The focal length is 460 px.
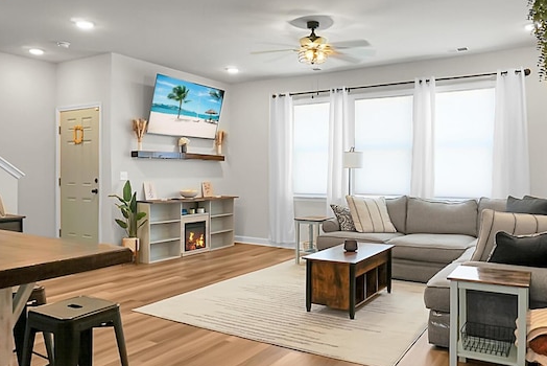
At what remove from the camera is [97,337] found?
11.5 feet

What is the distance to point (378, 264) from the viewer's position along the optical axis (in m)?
4.41

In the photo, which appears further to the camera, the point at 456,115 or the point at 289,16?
the point at 456,115

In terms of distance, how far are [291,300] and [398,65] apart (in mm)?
3852

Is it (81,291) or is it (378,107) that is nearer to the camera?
(81,291)

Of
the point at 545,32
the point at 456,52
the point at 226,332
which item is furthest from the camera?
the point at 456,52

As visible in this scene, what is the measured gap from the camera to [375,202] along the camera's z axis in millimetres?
6061

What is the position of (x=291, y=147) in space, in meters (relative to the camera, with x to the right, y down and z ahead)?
(0.30, -0.56, 7.43)

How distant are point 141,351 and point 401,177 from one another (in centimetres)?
445

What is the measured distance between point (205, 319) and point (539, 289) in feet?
8.17

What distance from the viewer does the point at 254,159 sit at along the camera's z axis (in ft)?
26.1

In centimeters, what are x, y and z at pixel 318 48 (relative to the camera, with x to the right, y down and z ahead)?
(47, -139, 477)

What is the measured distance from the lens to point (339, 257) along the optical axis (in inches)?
158

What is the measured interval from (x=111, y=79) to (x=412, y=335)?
4.89m

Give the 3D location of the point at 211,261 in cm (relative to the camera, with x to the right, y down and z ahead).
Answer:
(-84, 107, 637)

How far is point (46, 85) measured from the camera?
676 cm

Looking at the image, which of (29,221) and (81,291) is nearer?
(81,291)

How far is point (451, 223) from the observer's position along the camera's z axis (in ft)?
18.4

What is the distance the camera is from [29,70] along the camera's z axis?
655cm

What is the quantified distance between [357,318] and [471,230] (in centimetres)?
246

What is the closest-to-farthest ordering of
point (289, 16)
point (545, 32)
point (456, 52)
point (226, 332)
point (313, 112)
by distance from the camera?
point (545, 32) → point (226, 332) → point (289, 16) → point (456, 52) → point (313, 112)

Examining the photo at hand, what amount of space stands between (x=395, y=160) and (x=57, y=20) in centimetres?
451

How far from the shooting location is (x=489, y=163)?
5.83 metres
